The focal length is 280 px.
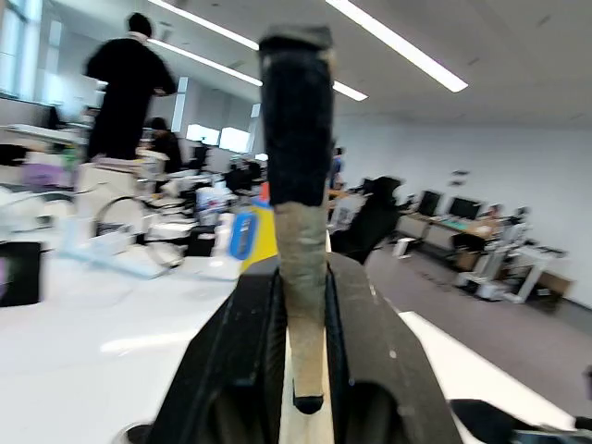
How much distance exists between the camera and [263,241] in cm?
54.7

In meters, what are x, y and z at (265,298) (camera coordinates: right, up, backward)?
(-0.009, -0.014, -0.069)

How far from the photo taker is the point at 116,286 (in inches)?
19.43

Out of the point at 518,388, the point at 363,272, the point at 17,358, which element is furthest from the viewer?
the point at 518,388

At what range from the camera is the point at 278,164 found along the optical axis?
60 millimetres

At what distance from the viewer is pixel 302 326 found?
85 millimetres

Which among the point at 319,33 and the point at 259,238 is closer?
the point at 319,33

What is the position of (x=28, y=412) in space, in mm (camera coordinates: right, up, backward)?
(-260, -164, -259)

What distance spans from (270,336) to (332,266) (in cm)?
3.0

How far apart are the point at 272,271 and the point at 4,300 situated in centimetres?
48.7

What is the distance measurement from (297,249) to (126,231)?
67.3cm

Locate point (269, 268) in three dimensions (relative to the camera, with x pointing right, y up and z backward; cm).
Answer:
(-0.9, -0.8, -8.1)

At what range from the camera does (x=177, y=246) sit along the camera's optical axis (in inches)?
25.37

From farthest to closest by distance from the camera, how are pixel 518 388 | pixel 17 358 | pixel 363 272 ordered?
pixel 518 388 → pixel 17 358 → pixel 363 272

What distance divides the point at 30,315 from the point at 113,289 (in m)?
0.12

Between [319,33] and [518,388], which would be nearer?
[319,33]

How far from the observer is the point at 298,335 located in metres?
0.09

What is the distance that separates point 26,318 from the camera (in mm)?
374

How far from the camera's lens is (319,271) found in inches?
2.86

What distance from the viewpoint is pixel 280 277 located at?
0.248 ft

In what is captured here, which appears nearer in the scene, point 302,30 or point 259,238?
point 302,30

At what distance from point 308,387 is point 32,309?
1.582 ft

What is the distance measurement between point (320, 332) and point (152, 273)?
566mm
